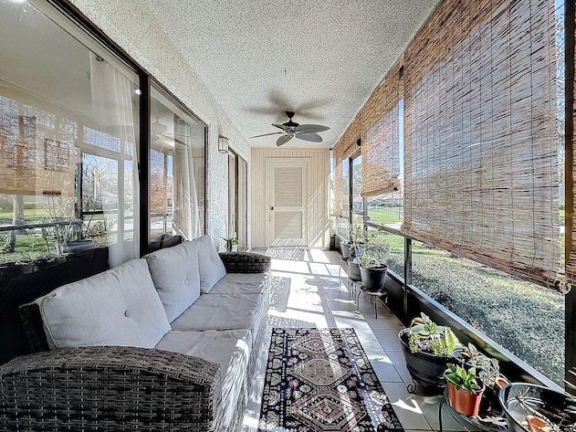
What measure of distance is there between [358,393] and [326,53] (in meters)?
2.71

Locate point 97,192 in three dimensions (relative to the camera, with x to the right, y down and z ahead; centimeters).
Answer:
(-116, -14, 178)

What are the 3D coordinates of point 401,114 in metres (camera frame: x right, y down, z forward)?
(1.10, -0.99, 2.87)

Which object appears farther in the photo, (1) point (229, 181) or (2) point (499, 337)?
(1) point (229, 181)

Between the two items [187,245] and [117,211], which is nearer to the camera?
[117,211]

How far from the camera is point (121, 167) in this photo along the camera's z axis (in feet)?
6.52

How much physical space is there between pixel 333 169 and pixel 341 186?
3.61ft

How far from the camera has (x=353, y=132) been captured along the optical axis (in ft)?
16.0

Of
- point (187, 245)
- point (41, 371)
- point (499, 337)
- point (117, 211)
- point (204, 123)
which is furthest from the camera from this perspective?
point (204, 123)

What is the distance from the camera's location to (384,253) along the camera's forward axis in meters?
3.69

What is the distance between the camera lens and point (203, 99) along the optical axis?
3353 mm

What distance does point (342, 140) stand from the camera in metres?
5.91

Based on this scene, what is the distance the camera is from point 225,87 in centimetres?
349

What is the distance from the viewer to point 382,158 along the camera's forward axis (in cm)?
341

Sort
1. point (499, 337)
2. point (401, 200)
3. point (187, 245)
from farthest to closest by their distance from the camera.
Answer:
point (401, 200) > point (187, 245) > point (499, 337)

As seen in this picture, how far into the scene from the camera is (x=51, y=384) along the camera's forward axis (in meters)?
1.01

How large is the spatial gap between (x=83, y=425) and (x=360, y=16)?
2.73 m

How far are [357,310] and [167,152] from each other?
8.31 ft

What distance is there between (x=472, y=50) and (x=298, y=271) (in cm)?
394

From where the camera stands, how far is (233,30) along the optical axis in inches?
91.3

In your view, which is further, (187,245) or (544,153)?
(187,245)

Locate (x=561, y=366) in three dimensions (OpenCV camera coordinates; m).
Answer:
(1.16, 0.64, 1.25)

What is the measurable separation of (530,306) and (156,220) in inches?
97.5
